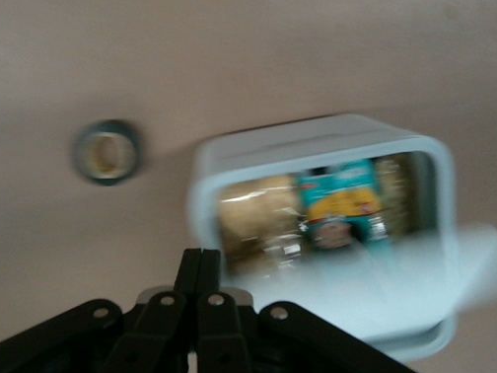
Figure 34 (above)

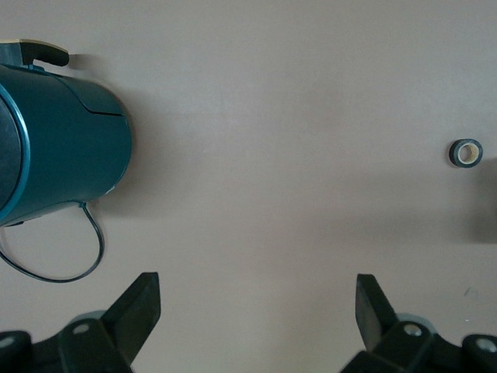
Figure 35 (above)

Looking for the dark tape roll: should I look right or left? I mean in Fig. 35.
right

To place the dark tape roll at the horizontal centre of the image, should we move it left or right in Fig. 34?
right

